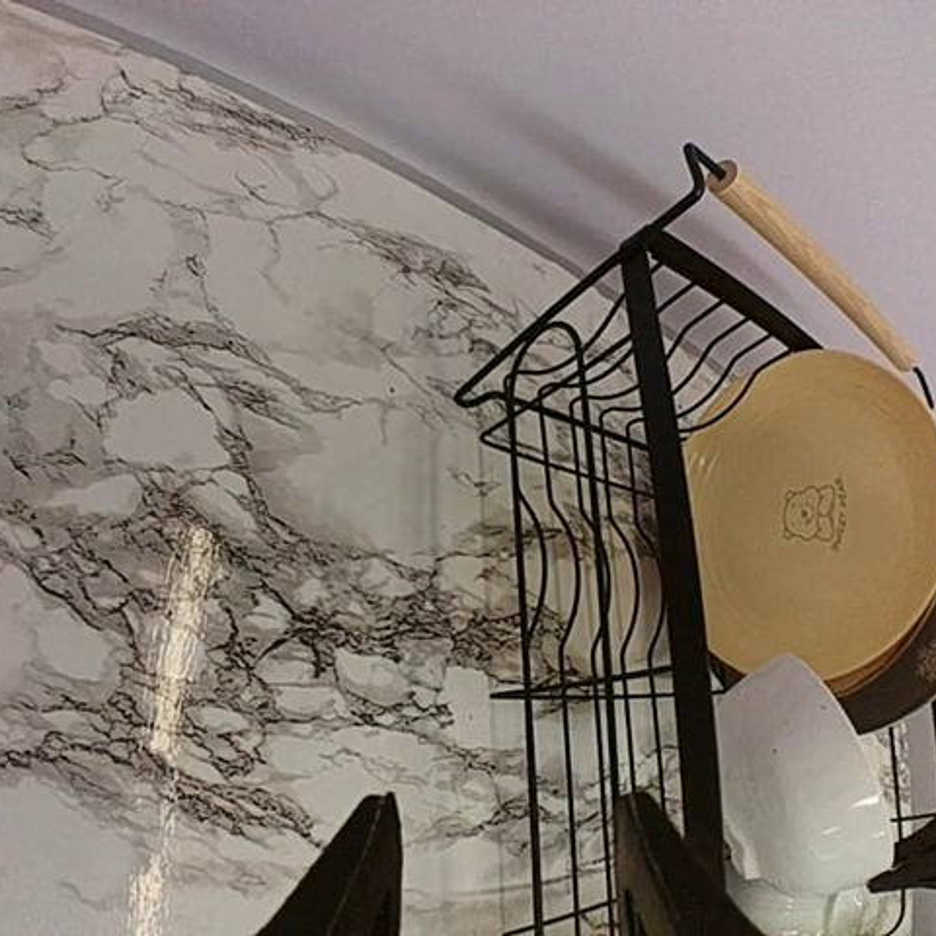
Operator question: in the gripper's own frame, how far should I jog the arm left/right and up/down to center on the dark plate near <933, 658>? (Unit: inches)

In gripper coordinates, pointing the fingers straight at the dark plate near <933, 658> calls for a shift of 10 inches to the right and 5 inches down.

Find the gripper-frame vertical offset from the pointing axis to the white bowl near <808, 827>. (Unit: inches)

The gripper's vertical error to the white bowl near <808, 827>, expressed in its own frame, is 4 inches down.

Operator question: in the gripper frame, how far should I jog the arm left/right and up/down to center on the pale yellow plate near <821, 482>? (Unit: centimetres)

To center the pale yellow plate near <821, 482> on the tool axis, the gripper moves 19 centimetres to the right and 6 centimetres down.

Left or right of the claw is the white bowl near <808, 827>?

Right, no doubt.

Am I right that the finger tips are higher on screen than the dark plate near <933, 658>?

No.

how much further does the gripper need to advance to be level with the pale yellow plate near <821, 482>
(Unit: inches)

That'd be 11 inches.

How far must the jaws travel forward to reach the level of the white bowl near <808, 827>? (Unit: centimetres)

Around 7 centimetres to go.

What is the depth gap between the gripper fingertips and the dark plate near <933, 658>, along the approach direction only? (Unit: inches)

Around 7 inches forward.

